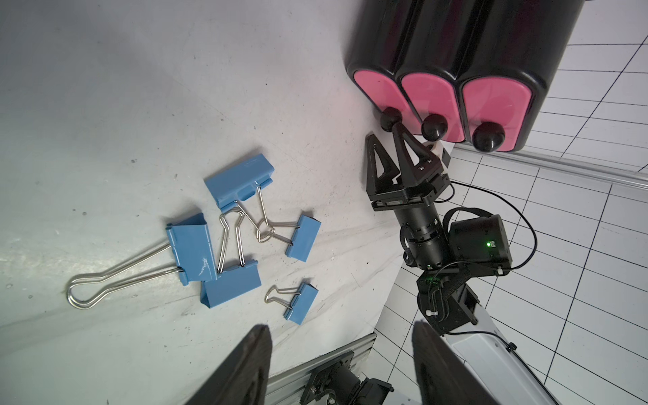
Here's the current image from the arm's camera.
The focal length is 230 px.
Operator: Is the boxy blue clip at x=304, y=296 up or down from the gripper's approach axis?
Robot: Go down.
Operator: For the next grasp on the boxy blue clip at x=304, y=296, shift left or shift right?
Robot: Left, that's it.
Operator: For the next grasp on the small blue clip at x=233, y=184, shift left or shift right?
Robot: Left, that's it.
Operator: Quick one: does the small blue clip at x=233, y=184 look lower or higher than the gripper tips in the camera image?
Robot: In the camera image, the small blue clip at x=233, y=184 appears higher than the gripper tips.
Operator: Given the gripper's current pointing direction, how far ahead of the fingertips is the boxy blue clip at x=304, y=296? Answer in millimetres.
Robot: Approximately 177 mm.
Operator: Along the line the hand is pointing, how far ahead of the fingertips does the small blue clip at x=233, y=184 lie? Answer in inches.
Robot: About 4.3 in.
